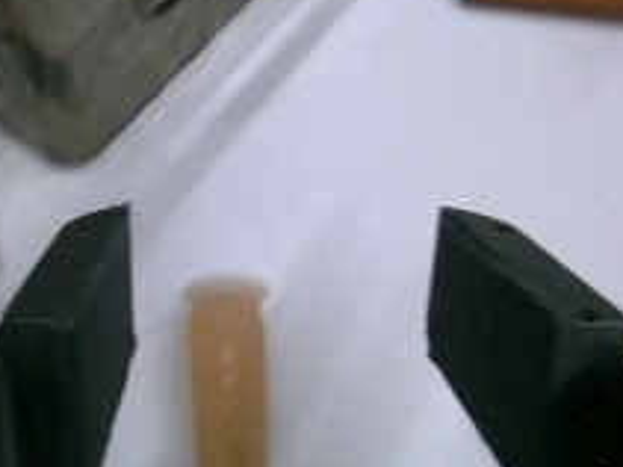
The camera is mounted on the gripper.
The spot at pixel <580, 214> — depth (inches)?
7.8
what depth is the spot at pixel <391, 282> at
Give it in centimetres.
17.6
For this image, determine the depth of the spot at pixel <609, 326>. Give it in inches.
2.8
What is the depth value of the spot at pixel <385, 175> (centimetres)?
19.4
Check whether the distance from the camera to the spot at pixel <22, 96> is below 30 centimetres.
yep
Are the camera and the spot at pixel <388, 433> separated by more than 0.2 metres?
nope
